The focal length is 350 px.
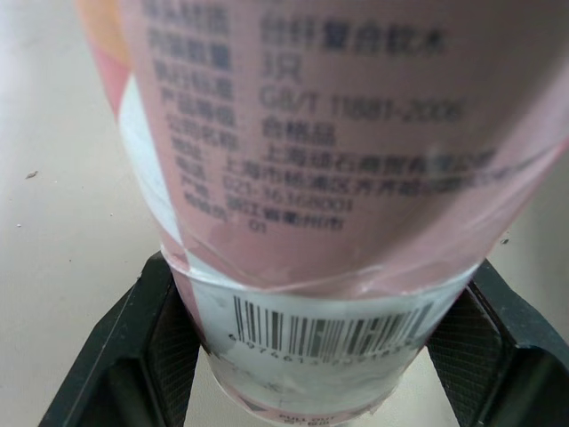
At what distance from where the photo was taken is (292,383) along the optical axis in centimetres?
6.2

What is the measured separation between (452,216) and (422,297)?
0.014 m

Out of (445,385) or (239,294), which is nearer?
(239,294)

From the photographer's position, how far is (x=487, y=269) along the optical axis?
68 mm

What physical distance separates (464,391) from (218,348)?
0.048 metres

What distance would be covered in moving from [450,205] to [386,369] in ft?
0.113

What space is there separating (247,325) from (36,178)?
0.118 m

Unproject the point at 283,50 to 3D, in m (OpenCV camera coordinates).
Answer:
(0.000, -0.016, 0.035)

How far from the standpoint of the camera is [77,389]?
5.4 centimetres

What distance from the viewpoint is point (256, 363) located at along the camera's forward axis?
0.061 meters

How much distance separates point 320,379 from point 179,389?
2.8cm

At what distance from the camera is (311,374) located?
60 mm

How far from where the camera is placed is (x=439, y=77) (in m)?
0.036

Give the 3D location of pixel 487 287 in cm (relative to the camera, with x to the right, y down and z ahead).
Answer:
(3.7, 1.4, 6.4)

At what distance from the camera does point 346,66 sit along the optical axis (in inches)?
1.39

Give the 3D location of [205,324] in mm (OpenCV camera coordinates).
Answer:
(-14, 20, 62)

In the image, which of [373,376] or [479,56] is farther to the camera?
[373,376]

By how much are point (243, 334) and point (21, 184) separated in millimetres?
120

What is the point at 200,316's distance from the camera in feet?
0.203

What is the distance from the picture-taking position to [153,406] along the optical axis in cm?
6.1

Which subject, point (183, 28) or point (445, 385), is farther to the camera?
point (445, 385)
